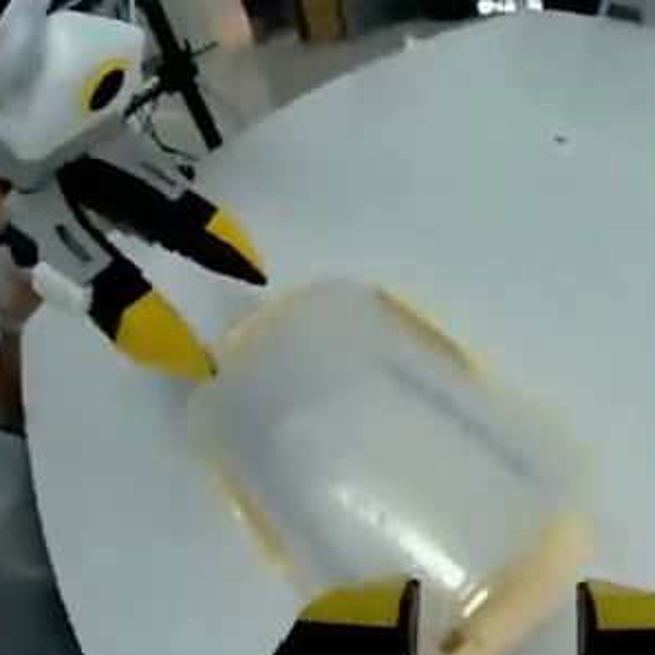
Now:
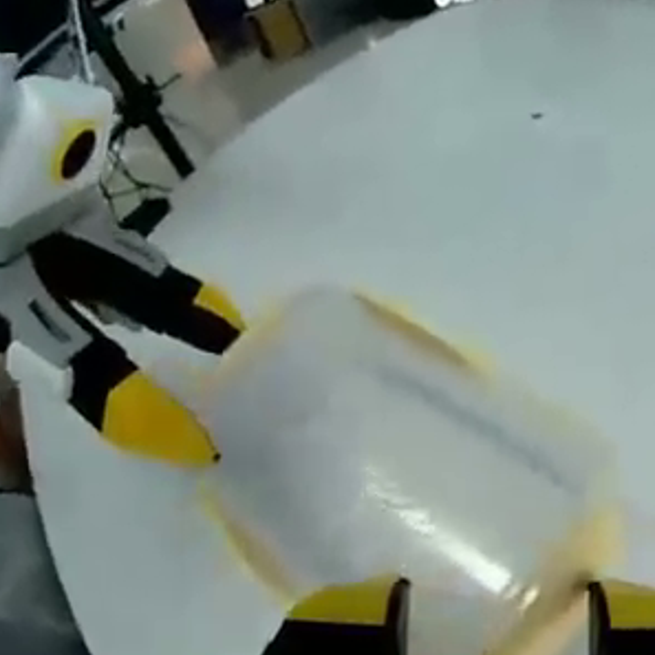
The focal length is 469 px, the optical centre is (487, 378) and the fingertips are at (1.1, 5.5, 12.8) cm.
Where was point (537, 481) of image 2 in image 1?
[520, 485]
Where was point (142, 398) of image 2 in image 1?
[154, 315]
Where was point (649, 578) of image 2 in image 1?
[633, 581]
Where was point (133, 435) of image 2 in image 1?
[143, 347]
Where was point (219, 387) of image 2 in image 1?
[230, 352]
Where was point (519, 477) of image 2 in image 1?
[505, 480]
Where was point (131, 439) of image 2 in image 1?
[141, 351]
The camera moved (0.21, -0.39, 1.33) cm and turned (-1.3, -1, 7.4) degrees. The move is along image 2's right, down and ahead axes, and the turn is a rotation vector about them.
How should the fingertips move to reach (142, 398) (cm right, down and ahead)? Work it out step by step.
Same point in image 1: (154, 315)
Lens distortion: too large to triangulate
Depth ≈ 13.9 cm
Right of the camera ≈ -12.8 cm
Down from the camera ≈ 0.7 cm
Offset = (right, down, depth) - fingertips = (-12.8, 0.7, 13.9) - (1.1, 5.5, 12.8) = (-13.9, -4.8, 1.1) cm
Would the fingertips close on that exact spot? no
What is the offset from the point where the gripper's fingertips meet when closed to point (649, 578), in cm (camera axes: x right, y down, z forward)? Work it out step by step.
Same point in image 1: (633, 581)
Lens distortion: too large to triangulate
Depth ≈ 17.8 cm
Right of the camera ≈ 6.9 cm
Down from the camera ≈ 8.5 cm
Offset = (right, down, depth) - fingertips = (6.9, 8.5, 17.8) - (1.1, 5.5, 12.8) = (5.8, 3.0, 5.0) cm
Would the fingertips close on that exact spot? no
